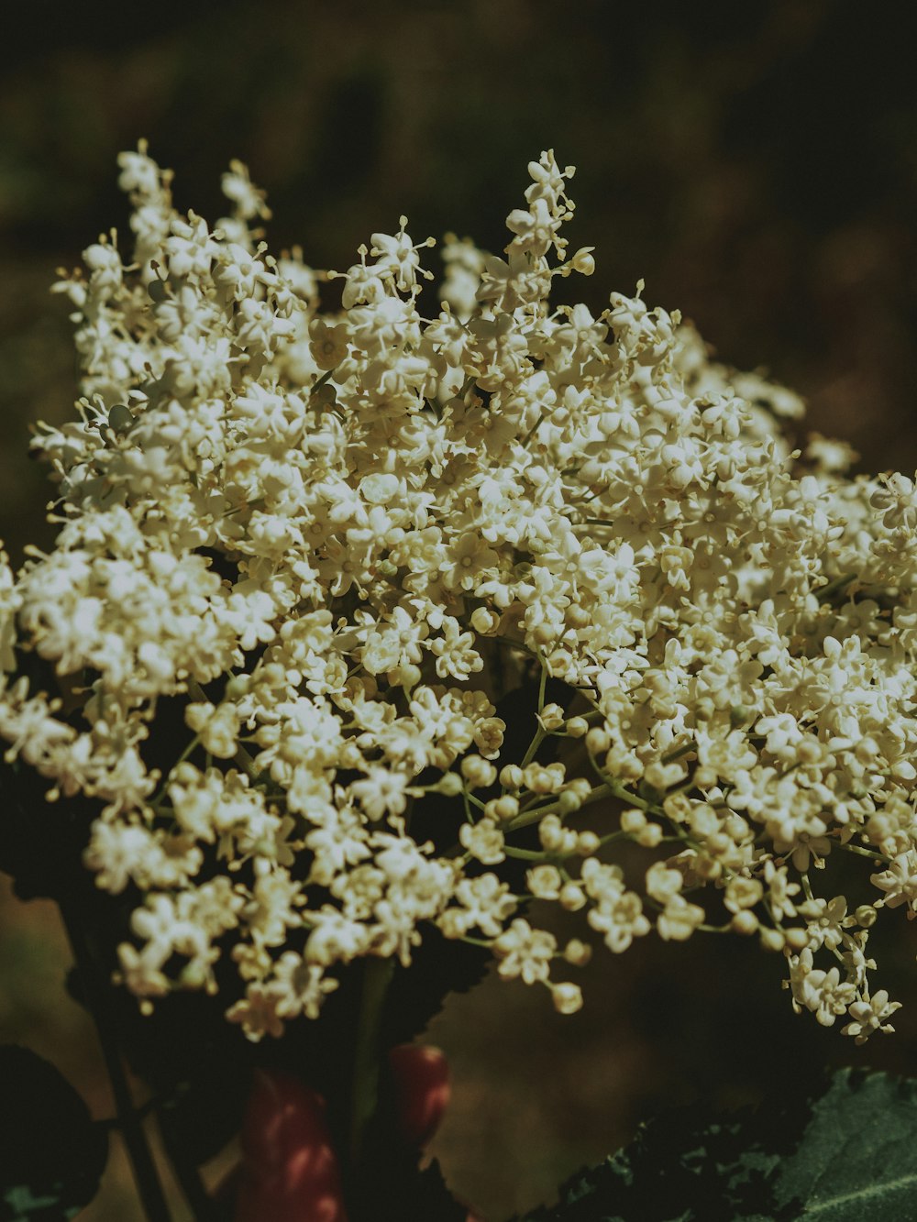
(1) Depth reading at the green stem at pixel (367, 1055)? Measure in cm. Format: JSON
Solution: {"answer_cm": 18.9}
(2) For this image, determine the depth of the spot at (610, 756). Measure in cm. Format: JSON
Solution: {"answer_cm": 16.8}
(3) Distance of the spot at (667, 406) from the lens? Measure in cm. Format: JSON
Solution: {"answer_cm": 17.5}
